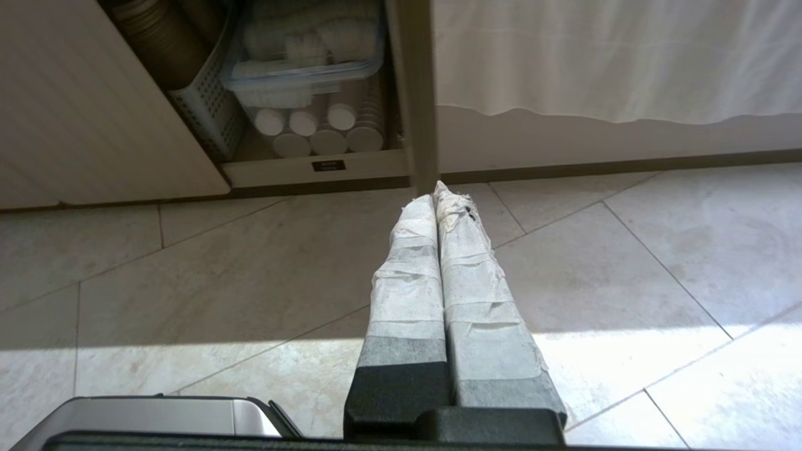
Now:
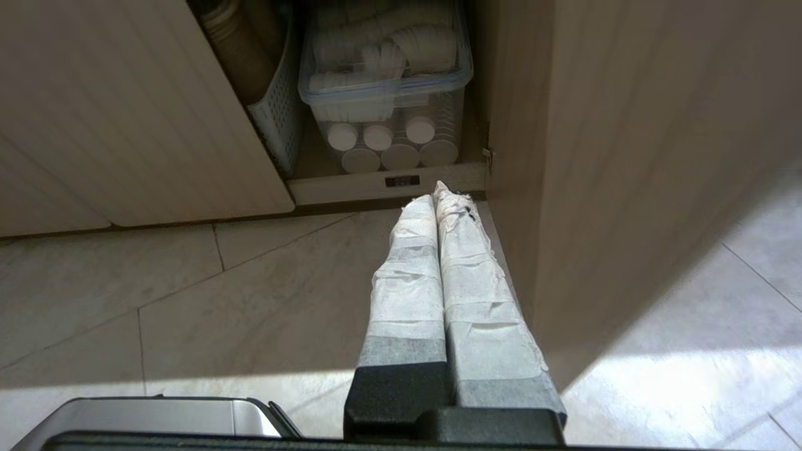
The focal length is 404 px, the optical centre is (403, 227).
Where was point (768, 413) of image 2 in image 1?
[643, 388]
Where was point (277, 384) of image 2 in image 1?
[197, 352]
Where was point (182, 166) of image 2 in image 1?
[116, 147]
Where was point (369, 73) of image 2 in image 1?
[290, 61]
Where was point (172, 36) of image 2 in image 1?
[80, 21]
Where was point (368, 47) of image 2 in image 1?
[290, 37]
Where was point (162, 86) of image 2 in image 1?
[81, 68]
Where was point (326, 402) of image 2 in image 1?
[240, 369]
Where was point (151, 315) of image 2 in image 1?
[91, 288]
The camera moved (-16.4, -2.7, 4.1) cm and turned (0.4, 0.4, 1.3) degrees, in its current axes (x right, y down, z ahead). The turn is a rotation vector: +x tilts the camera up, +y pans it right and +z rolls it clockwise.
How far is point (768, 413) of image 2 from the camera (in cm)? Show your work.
Match in image 1: (643, 388)
Lens distortion: small
With the camera's turn undone = (643, 388) rotated by (-0.4, -0.4, -1.3) degrees = (643, 385)
Disparity in x = 643 - 768 = -125 px
Pixels from centre = 643 - 403 = 240 px
Depth = (focal length × move right - pixels from centre × move ahead) / disparity = (404 × (-16.4) - 240 × 4.1) / (-125) = (-6625.6 - 984) / (-125) = -7609.6 / (-125) = 60.9 cm
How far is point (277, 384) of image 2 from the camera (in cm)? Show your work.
Match in image 1: (197, 352)
Lens distortion: small
With the camera's turn undone = (197, 352) rotated by (-0.4, -0.4, -1.3) degrees = (196, 360)
Disparity in x = 196 - 277 = -81 px
Pixels from centre = 196 - 403 = -207 px
Depth = (focal length × move right - pixels from centre × move ahead) / disparity = (404 × (-16.4) - (-207) × 4.1) / (-81) = (-6625.6 - (-848.7)) / (-81) = -5776.9 / (-81) = 71.3 cm
